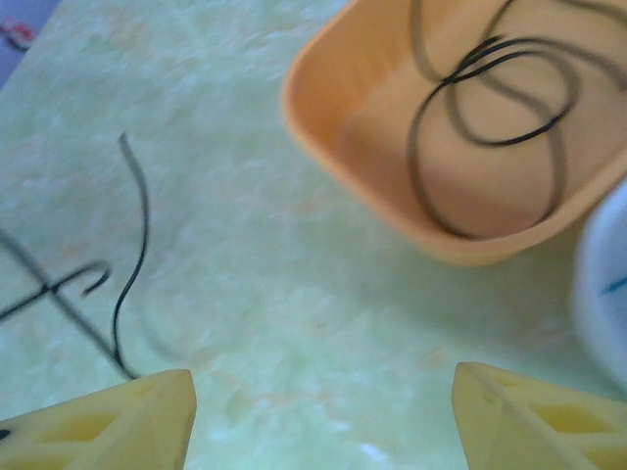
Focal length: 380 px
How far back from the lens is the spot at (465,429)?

approx. 3.4 in

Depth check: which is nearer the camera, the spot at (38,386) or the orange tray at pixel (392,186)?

the orange tray at pixel (392,186)

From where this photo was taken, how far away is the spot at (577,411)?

approx. 2.8 in

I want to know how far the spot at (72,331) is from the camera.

approx. 11.3 in

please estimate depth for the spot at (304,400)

approx. 8.4 in

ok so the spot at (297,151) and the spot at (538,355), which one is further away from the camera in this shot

the spot at (297,151)

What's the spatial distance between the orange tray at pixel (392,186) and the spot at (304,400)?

approx. 5.4 in

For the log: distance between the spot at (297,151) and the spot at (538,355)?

approx. 7.6 in

